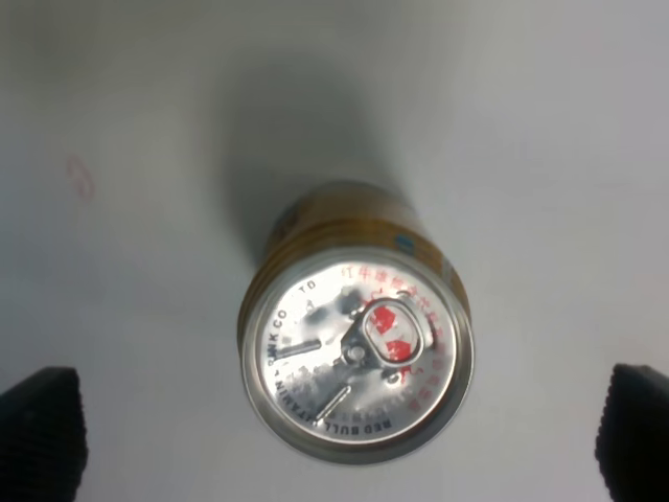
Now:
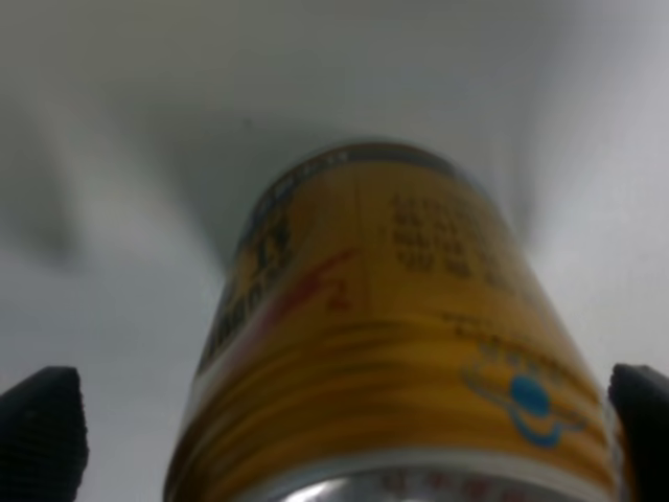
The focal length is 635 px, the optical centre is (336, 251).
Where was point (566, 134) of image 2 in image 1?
[452, 181]
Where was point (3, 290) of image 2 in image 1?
[119, 283]
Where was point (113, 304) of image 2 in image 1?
[186, 292]
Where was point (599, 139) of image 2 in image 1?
[471, 184]
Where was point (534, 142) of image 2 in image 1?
[434, 186]
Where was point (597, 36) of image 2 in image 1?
[461, 127]
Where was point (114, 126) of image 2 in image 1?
[197, 180]
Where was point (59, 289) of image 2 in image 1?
[154, 282]
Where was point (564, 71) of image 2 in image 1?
[446, 147]
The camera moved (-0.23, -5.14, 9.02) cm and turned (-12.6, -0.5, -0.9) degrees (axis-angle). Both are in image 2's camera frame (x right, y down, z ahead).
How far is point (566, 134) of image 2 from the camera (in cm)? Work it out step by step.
In image 1: (452, 181)
Lens distortion: small
Corrected for the turn = (452, 181) rotated by (12.6, 0.5, 0.9) degrees = (466, 35)
Shift in x = 466 - 566 = -100 px
Pixels from centre = 466 - 336 = 130 px
Depth = (focal length * move right - pixels from centre * move ahead) / shift = (635 * (-0.23) - 130 * 9.02) / (-100) = (-146.05 - 1172.6) / (-100) = -1318.65 / (-100) = 13.2 cm
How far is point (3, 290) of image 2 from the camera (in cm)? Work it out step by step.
In image 1: (119, 283)
Lens distortion: small
Corrected for the turn = (119, 283) rotated by (12.6, 0.5, 0.9) degrees = (123, 139)
Shift in y = 139 - 290 = -151 px
Pixels from centre = 139 - 251 = -112 px
Depth = (focal length * move down - pixels from centre * move ahead) / shift = (635 * (-5.14) - (-112) * 9.02) / (-151) = (-3263.9 - (-1010.24)) / (-151) = -2253.66 / (-151) = 14.9 cm
